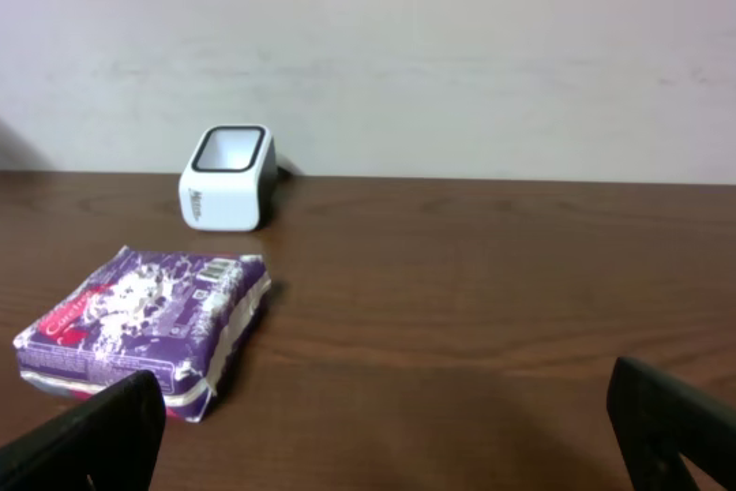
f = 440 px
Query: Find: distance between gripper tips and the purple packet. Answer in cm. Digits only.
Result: 23.3
